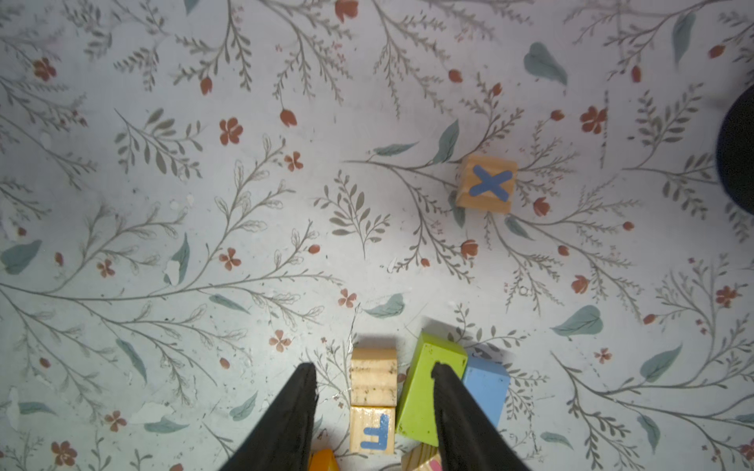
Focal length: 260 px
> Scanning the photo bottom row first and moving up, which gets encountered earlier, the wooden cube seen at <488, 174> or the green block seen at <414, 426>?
the green block
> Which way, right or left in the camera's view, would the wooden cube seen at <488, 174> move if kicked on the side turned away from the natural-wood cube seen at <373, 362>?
left
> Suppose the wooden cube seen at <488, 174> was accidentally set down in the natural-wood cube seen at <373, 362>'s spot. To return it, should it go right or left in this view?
right
